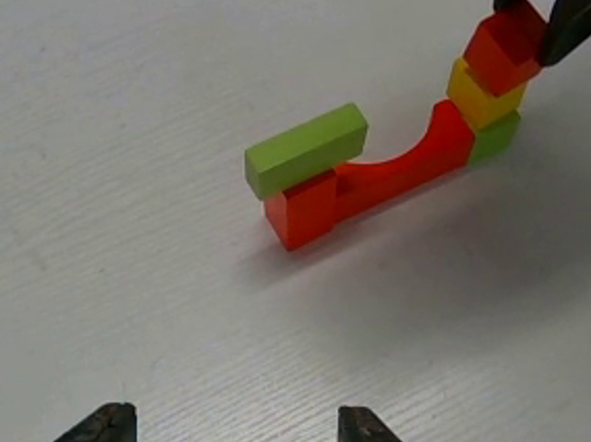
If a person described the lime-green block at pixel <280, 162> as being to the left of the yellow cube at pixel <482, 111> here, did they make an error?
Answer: No.
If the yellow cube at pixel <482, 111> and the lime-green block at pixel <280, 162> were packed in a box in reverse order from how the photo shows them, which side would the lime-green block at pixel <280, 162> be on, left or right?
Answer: Right.
